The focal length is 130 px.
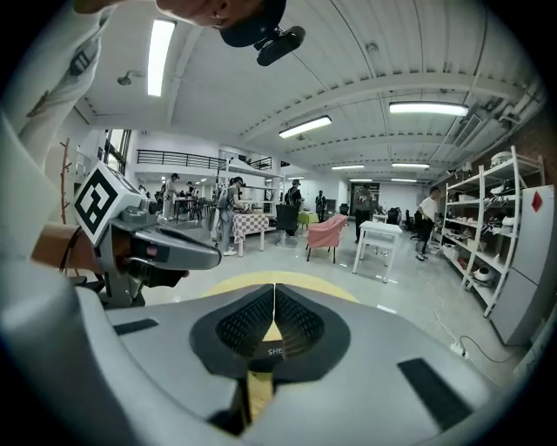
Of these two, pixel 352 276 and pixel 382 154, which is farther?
pixel 382 154

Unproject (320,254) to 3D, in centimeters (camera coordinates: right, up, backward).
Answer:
(93.5, -75.4, -269.6)

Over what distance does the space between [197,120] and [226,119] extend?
2.146 ft

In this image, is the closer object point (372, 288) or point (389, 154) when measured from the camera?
point (372, 288)

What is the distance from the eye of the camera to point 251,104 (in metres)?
1.906

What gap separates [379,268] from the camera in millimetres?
1913

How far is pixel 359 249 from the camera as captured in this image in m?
1.783

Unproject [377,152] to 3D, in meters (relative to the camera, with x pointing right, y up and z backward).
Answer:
(3.404, 2.278, -3.541)

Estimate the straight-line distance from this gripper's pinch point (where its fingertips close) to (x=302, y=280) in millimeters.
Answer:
532

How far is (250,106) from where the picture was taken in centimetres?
198.2

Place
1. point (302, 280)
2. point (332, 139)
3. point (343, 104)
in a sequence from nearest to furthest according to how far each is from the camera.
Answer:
1. point (302, 280)
2. point (343, 104)
3. point (332, 139)

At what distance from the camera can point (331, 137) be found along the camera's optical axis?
3.053 metres

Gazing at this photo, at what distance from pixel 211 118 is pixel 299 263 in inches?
135.94

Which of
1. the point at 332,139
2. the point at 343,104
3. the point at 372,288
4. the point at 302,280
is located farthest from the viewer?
the point at 332,139

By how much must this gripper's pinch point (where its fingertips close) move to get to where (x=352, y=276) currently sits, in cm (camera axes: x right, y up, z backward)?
(118.0, -83.9, -169.6)

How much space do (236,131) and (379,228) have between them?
11.850ft

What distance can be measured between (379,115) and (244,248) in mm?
4128

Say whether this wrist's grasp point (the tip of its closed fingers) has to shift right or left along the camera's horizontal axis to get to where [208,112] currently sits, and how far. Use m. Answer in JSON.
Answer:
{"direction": "left", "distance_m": 1.350}

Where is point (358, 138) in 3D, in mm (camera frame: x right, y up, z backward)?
(2183, 2206, -2875)

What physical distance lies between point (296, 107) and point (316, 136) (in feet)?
4.553

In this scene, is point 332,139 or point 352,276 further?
point 332,139

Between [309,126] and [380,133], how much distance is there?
2064mm

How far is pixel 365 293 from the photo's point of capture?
1.371 m

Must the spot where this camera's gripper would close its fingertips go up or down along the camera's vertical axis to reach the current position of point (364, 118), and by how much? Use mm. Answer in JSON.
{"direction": "up", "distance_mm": 2175}

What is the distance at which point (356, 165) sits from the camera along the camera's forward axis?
4.228 m

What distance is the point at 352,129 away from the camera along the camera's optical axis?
2.536 meters

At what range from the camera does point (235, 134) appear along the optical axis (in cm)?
298.9
